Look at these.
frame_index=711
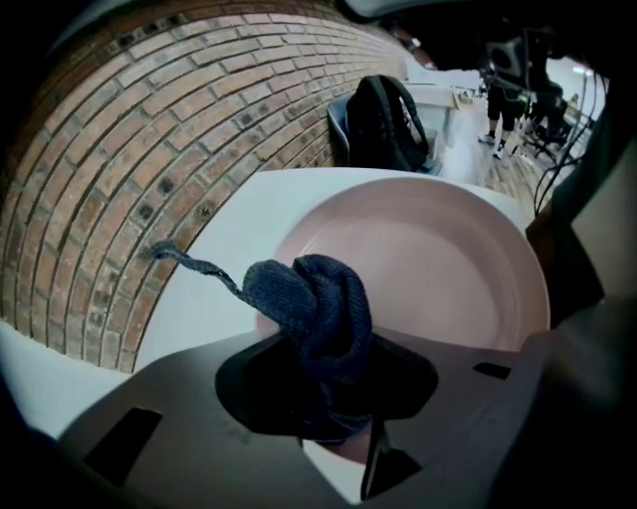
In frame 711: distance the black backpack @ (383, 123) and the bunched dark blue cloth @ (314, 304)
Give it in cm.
69.0
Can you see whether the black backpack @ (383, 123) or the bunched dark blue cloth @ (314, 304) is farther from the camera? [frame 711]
black backpack
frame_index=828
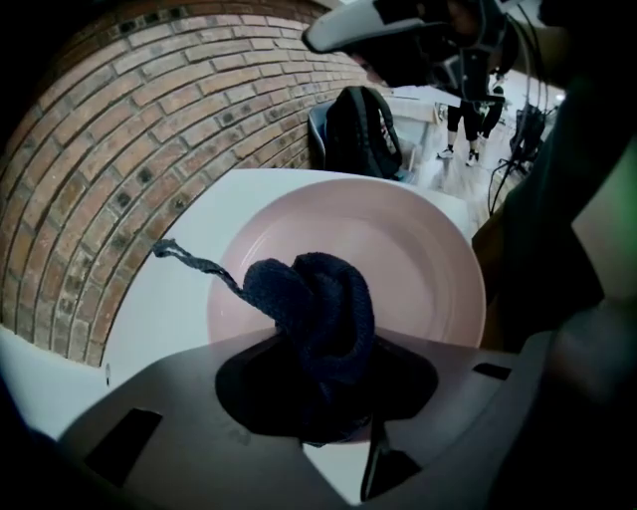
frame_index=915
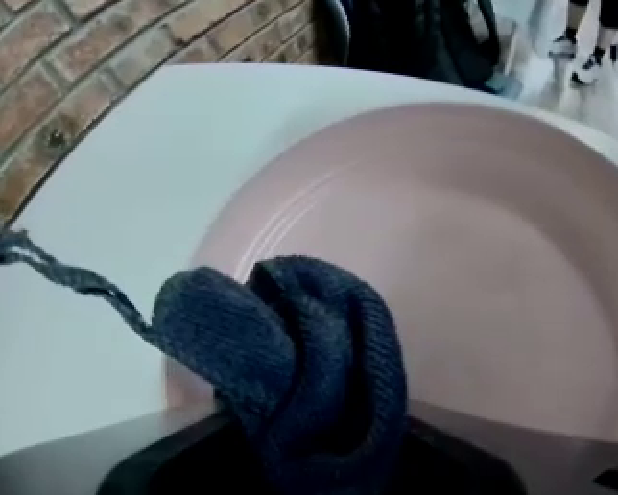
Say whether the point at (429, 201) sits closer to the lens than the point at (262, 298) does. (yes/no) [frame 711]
no
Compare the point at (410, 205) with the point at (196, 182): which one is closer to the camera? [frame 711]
point at (410, 205)
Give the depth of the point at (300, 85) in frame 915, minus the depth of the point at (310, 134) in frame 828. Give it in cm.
-37.7
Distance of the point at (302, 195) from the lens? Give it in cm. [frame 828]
19.2
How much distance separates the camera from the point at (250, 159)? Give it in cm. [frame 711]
39.2
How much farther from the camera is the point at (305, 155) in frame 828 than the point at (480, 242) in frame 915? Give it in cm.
53.7
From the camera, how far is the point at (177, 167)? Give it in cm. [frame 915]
23.9
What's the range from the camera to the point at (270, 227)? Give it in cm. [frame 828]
18.9
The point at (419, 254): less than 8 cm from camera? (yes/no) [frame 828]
no
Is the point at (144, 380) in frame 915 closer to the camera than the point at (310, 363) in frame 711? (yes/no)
no
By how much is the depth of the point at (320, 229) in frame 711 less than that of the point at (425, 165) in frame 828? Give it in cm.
131.2
